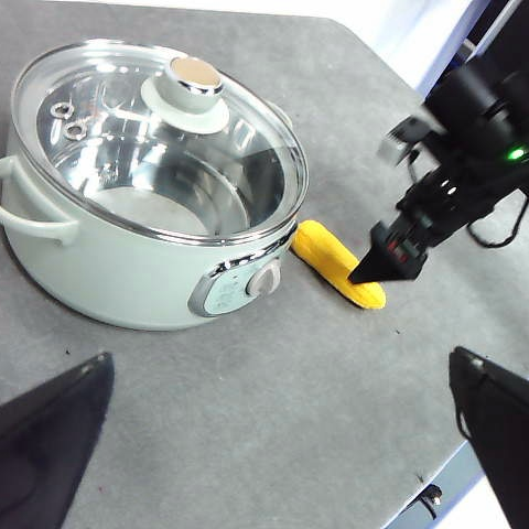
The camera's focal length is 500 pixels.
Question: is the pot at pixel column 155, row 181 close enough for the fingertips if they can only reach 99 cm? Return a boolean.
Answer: true

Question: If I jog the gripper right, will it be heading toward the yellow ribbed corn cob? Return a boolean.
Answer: true

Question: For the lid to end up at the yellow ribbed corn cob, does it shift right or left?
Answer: right

